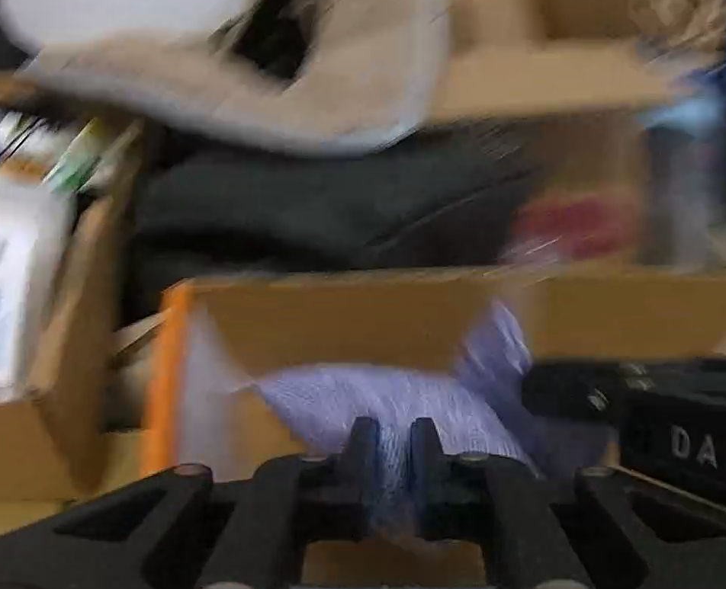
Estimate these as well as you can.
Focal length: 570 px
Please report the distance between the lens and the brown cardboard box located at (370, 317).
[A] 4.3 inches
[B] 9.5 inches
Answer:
B
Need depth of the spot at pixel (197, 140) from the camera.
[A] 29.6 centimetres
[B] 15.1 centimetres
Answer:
A
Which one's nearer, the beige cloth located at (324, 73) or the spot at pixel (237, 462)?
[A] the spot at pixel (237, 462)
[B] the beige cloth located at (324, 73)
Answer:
A
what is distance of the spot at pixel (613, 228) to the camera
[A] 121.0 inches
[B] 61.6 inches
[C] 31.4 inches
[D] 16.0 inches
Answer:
D
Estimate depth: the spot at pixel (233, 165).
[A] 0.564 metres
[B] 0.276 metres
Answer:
B
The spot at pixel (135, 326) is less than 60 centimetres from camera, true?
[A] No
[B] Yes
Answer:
B
